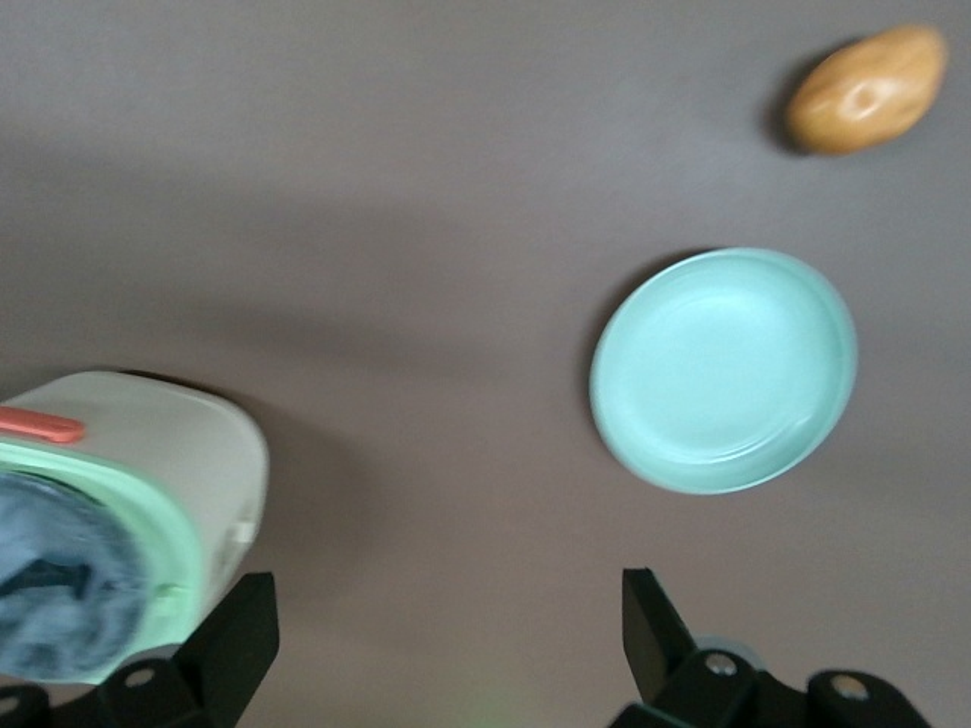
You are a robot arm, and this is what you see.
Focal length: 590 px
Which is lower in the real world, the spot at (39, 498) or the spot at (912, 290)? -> spot at (912, 290)
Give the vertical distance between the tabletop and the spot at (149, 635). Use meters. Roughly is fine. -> 0.17
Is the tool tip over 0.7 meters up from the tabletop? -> No.
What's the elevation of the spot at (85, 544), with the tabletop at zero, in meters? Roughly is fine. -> 0.18
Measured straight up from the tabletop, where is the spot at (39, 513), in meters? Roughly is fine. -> 0.18
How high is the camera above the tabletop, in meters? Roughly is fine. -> 0.46
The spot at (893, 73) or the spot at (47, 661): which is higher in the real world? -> spot at (47, 661)
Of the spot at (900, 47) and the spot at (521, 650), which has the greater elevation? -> spot at (900, 47)
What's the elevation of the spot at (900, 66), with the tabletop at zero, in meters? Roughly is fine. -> 0.05
